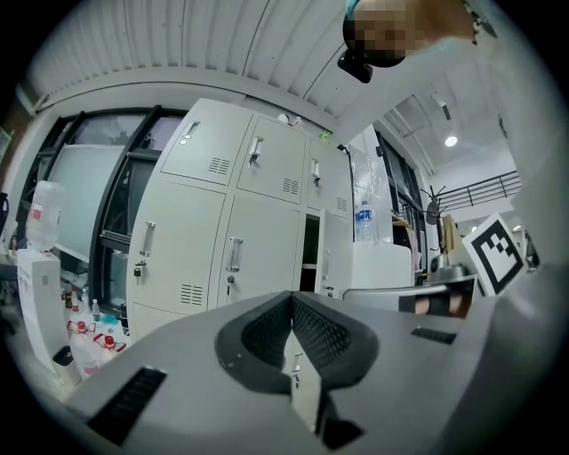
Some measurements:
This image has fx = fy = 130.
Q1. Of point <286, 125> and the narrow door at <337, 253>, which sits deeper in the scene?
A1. point <286, 125>

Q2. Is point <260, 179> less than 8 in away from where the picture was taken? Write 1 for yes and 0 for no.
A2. 0

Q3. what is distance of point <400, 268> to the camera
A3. 24.6 in

